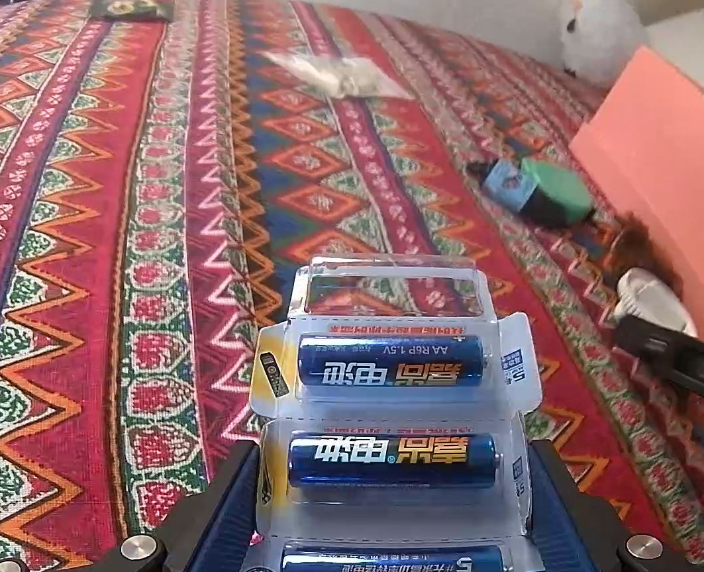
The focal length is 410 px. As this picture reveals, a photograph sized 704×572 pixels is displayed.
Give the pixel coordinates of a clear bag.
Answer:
(332, 71)

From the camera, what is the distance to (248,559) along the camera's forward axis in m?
0.09

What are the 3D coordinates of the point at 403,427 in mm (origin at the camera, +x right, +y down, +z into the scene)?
(14, 40, 112)

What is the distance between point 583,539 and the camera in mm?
62

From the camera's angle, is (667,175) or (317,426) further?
(667,175)

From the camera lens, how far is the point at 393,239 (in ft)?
0.81

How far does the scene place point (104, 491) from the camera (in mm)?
113

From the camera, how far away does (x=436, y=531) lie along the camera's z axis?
0.10 meters

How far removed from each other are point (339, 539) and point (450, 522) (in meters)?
0.03

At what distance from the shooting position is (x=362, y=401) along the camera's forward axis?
0.12 m

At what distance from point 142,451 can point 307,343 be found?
0.252ft

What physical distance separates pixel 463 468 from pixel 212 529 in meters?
0.06

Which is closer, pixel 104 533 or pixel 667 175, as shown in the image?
pixel 104 533

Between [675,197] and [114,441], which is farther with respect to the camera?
[675,197]

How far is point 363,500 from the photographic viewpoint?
0.331 feet

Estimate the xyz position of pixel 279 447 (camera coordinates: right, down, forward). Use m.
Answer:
(-0.022, 0.046, 0.113)

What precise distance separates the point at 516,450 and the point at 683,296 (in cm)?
24.9

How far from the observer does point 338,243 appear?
9.09 inches
